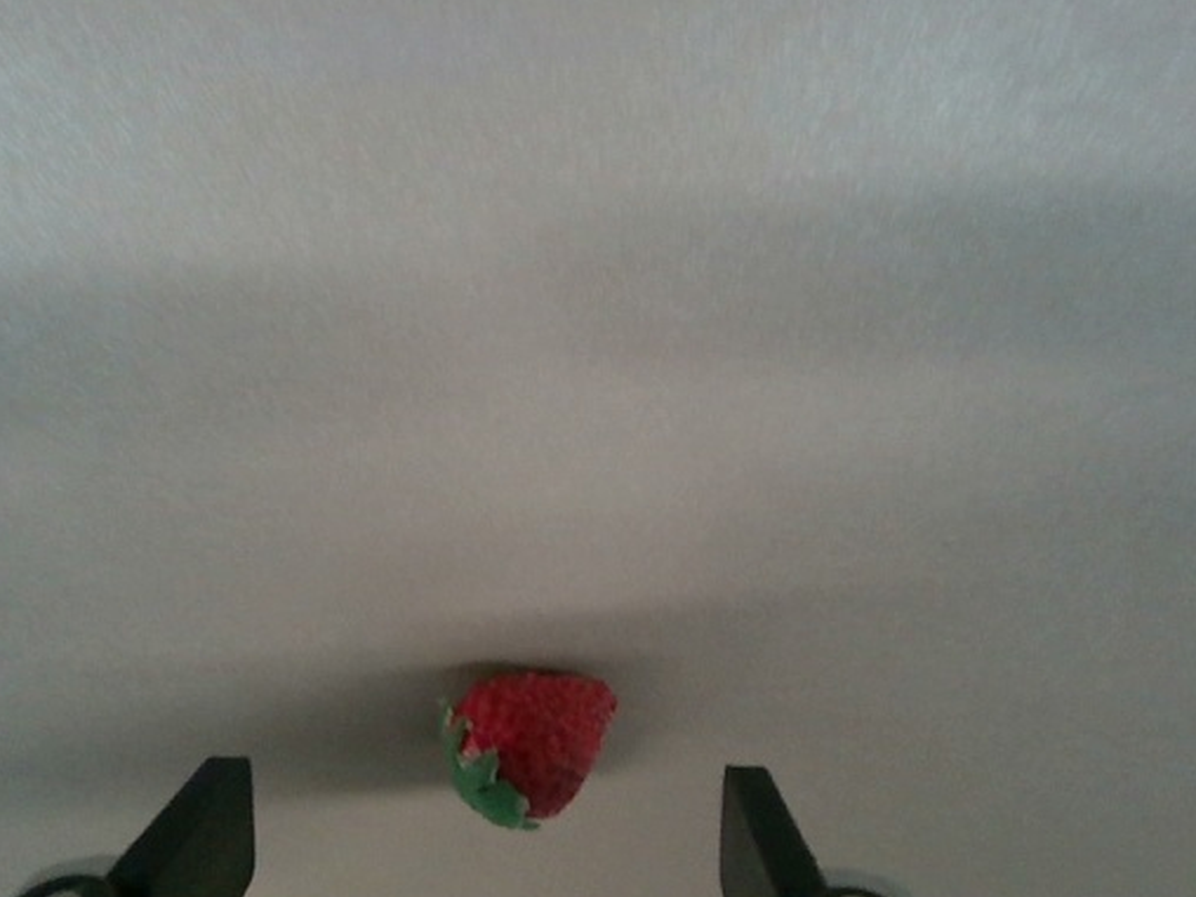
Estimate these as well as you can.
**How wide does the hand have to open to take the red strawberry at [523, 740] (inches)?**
approximately 1.2 in

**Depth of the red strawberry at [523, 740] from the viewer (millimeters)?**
approximately 176 mm

